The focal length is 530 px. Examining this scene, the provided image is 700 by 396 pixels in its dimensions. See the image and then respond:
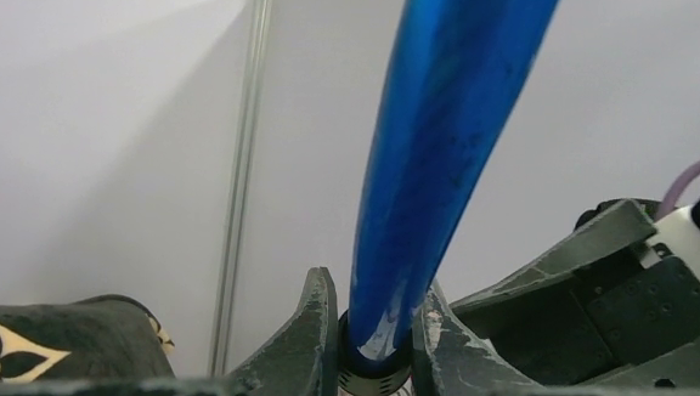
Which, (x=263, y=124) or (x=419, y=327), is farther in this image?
(x=263, y=124)

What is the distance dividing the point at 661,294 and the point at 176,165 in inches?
35.64

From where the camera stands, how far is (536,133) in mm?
867

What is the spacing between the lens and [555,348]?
24.5 centimetres

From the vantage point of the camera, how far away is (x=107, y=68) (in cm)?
87.0

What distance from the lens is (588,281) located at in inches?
9.71

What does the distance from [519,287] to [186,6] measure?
3.100 feet

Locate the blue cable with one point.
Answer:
(458, 102)

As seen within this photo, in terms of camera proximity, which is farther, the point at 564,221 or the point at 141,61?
the point at 141,61

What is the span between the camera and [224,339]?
3.678 feet

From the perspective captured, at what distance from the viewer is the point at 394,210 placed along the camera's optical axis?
7.9 centimetres

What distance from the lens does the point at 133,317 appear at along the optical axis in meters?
0.776

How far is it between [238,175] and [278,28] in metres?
0.327

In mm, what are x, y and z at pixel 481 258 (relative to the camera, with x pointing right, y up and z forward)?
(228, -104, 891)

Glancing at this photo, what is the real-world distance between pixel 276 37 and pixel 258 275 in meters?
0.509

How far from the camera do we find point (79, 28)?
0.826m

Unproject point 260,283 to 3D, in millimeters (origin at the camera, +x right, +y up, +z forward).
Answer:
(-184, -179, 1104)

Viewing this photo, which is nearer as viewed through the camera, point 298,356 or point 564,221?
point 298,356
